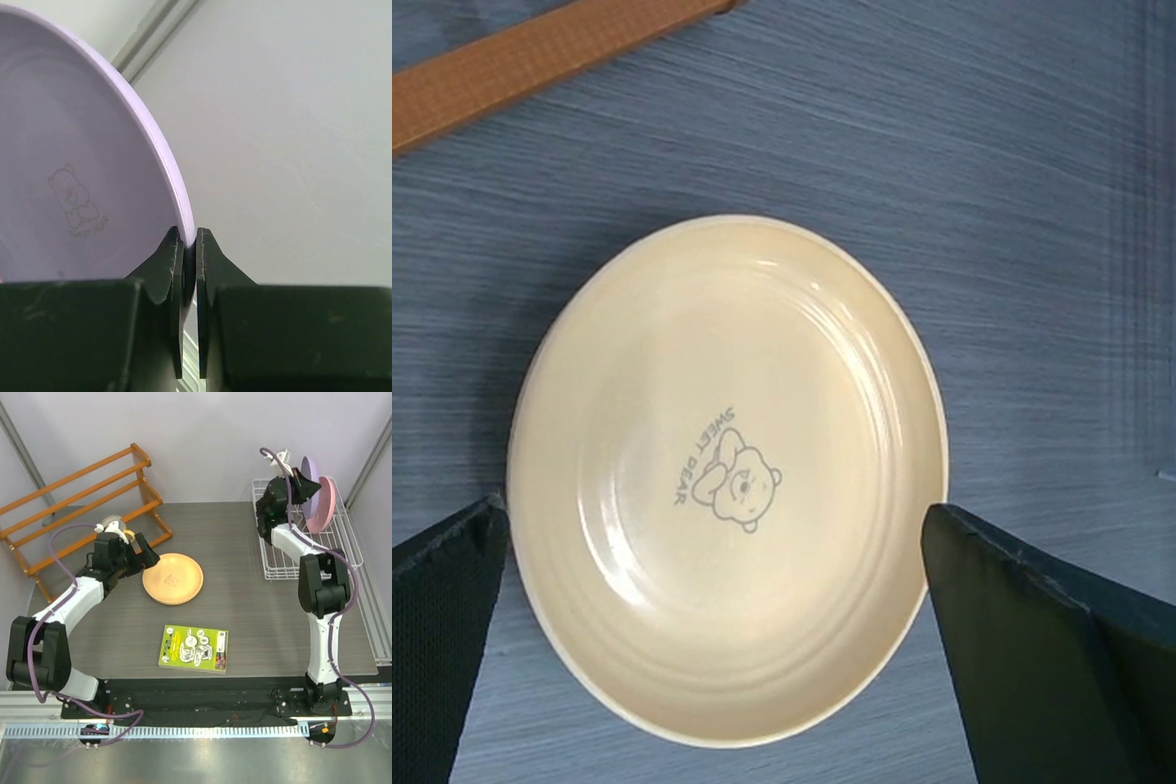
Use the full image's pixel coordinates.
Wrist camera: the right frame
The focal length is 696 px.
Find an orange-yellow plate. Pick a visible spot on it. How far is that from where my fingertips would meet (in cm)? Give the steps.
Where the fingertips would meet: at (720, 513), depth ≈ 14.9 cm
Orange-yellow plate: at (726, 477), depth ≈ 28.0 cm
Forward = object depth - fingertip depth = 28.0 - 14.9 = 13.1 cm
Right of the fingertips ≈ -0.1 cm
Down from the fingertips ≈ 0.2 cm
Straight-line distance = √(forward² + right² + down²) = √(13.1² + (-0.1)² + 0.2²) = 13.1 cm
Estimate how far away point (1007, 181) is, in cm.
38.3
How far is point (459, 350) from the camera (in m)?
0.240
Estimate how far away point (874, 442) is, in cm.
31.6
